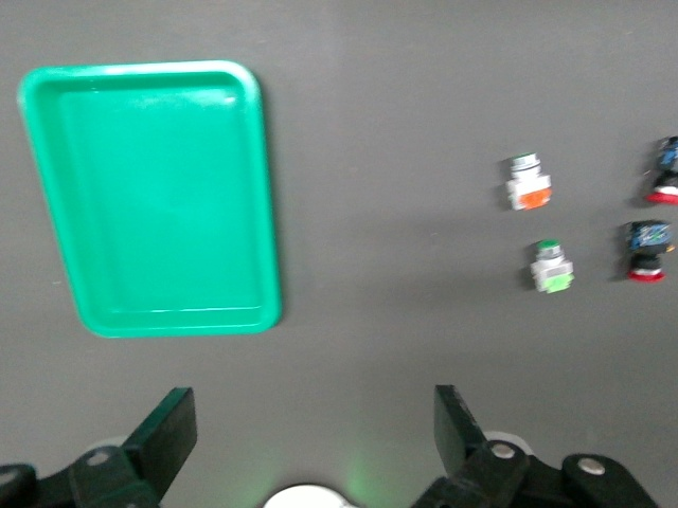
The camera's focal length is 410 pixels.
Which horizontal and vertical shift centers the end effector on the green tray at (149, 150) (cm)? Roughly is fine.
22 cm left / 16 cm up
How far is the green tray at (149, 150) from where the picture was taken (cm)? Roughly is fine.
49 cm
